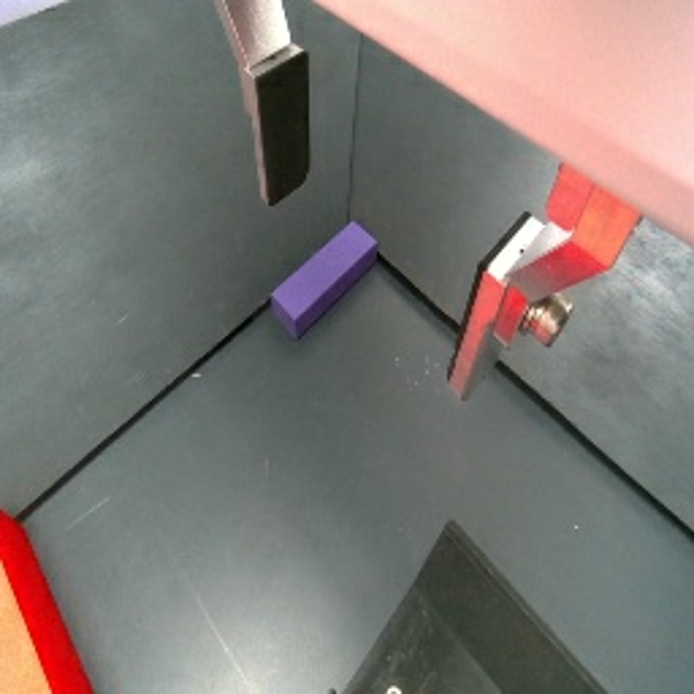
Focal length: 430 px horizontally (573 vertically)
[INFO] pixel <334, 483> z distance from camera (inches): 11.9
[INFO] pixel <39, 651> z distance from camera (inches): 8.3
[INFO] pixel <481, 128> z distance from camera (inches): 13.8
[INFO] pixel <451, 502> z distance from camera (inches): 11.7
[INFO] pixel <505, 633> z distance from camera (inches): 9.3
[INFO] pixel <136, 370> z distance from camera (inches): 12.6
